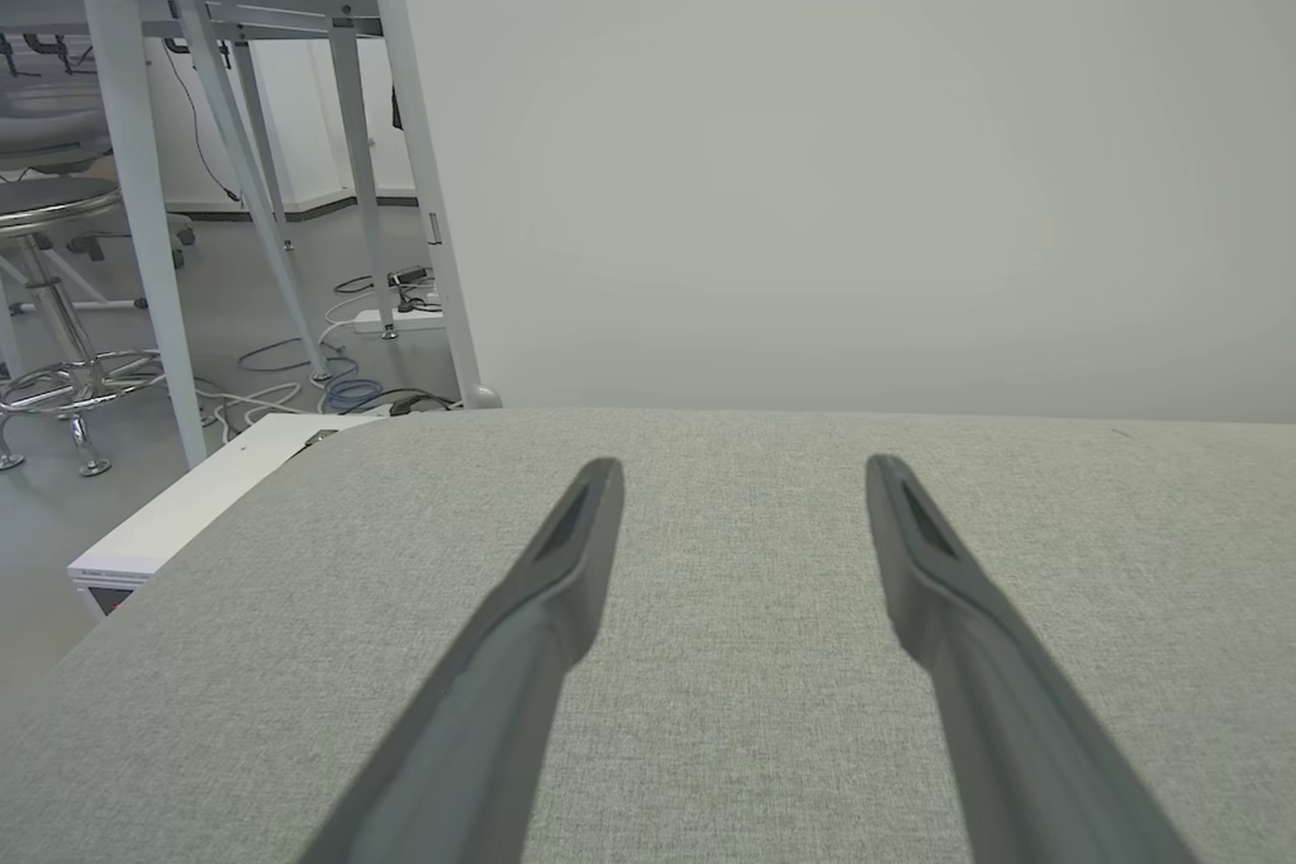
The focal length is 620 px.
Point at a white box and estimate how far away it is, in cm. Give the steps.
Pixel: (188, 508)
Edges: (79, 588), (329, 414)
Span in the image = √((329 − 79)² + (588 − 414)²) = 305 px
Real span ≈ 35.0 cm
Distance from the camera = focal length × real span / span in the image = 620 × 35.0 / 305 = 71.1 cm
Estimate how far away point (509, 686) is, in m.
0.066
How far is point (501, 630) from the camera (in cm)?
7.0
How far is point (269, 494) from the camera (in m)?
0.412
